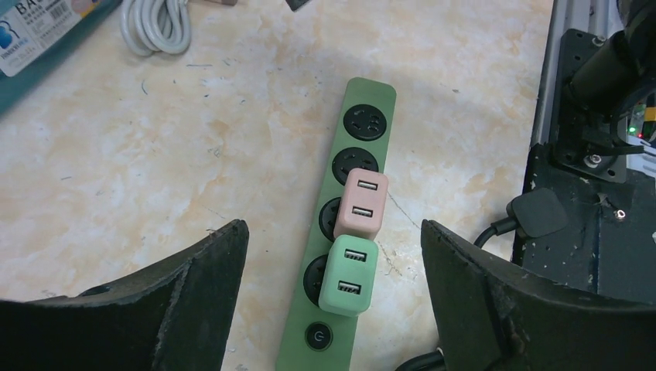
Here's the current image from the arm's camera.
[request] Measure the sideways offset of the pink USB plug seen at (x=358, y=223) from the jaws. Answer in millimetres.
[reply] right 14 millimetres
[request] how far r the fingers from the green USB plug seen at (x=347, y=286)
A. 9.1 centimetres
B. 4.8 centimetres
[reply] B.
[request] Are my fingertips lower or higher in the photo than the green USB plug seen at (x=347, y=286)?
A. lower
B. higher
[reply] B.
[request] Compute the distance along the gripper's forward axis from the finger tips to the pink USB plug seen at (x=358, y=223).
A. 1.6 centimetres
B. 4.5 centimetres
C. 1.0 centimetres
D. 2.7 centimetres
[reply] D.
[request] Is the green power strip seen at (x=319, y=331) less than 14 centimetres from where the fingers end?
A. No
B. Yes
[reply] B.
